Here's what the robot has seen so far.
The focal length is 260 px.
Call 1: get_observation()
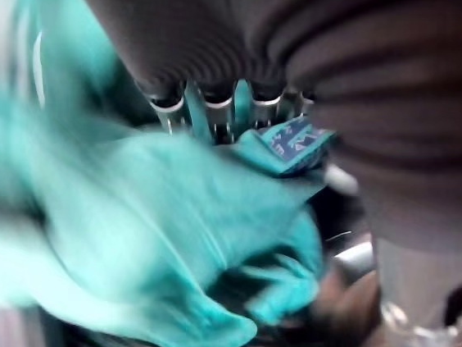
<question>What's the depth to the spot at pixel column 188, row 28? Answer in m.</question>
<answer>Approx. 0.066 m.</answer>
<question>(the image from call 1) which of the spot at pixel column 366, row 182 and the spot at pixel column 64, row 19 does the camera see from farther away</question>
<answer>The spot at pixel column 64, row 19.</answer>
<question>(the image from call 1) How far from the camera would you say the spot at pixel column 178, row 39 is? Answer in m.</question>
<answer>Approx. 0.070 m.</answer>
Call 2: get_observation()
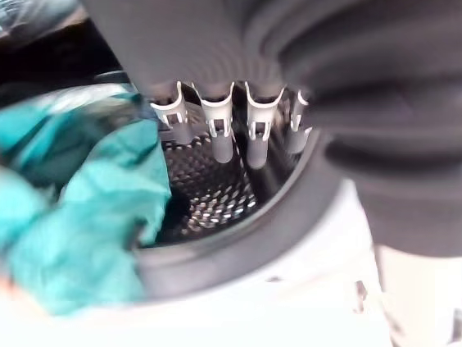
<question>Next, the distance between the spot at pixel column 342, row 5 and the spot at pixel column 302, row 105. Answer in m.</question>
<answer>Approx. 0.077 m.</answer>
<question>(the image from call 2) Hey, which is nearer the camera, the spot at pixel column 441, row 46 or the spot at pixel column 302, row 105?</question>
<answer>The spot at pixel column 441, row 46.</answer>
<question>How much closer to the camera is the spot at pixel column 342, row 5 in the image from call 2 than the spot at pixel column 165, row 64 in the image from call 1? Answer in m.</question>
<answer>0.033 m.</answer>
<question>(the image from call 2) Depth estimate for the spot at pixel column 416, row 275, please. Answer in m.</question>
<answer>Approx. 0.080 m.</answer>
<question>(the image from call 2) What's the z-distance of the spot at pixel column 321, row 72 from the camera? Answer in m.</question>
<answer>Approx. 0.061 m.</answer>
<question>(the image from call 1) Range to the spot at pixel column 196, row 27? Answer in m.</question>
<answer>Approx. 0.066 m.</answer>
